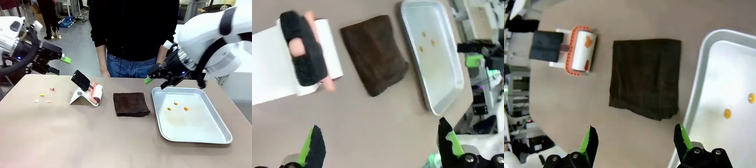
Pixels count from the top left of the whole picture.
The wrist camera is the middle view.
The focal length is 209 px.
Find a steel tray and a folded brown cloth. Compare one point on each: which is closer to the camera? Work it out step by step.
Steel tray: at (444, 70), depth ≈ 71.8 cm
Folded brown cloth: at (376, 53), depth ≈ 48.2 cm
Depths: 48.2 < 71.8
Answer: folded brown cloth
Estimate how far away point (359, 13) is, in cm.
48.5
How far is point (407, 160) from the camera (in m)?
0.50
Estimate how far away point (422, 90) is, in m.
0.59
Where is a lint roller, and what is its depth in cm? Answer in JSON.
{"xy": [318, 49], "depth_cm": 23.7}
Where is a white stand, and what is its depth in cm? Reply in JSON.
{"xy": [264, 66], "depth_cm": 28.3}
